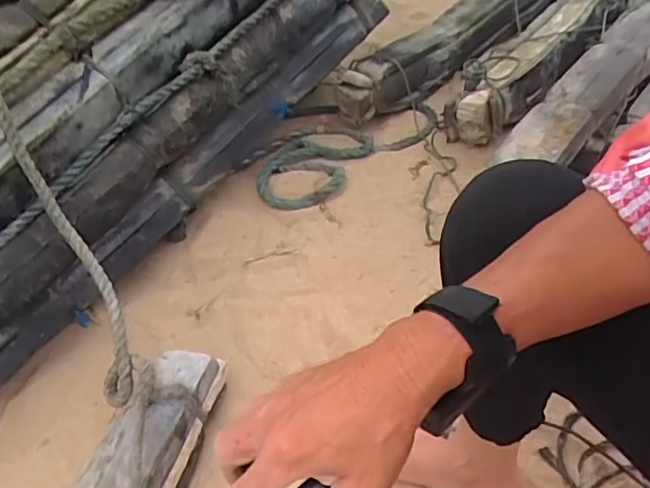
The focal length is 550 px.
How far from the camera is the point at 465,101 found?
1.119m

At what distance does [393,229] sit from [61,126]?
590 mm

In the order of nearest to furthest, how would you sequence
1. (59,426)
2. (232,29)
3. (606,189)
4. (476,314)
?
(476,314)
(606,189)
(59,426)
(232,29)

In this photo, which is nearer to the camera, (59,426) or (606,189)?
(606,189)

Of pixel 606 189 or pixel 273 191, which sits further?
pixel 273 191

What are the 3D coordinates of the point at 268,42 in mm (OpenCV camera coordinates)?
(-109, -388, 1067)

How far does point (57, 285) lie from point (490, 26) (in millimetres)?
1073

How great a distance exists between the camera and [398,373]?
311 mm

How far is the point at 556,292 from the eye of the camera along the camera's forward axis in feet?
1.059

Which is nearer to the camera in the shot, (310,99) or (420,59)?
(420,59)

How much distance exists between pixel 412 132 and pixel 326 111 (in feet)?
0.679

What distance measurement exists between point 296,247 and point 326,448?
734 mm

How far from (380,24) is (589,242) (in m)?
1.085

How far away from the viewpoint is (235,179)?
1.178m

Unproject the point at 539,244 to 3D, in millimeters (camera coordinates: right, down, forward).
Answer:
(133, 0, 342)

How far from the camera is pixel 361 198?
1.117 m

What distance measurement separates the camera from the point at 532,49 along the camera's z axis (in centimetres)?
116.4

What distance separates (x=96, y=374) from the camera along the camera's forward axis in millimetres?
880

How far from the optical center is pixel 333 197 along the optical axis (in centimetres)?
110.4

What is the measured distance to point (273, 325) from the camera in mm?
922

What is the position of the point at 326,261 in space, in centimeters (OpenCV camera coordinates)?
(0.3, 3.1, 101.8)

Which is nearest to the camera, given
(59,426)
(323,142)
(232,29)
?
(59,426)

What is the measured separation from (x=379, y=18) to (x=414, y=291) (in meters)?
0.687
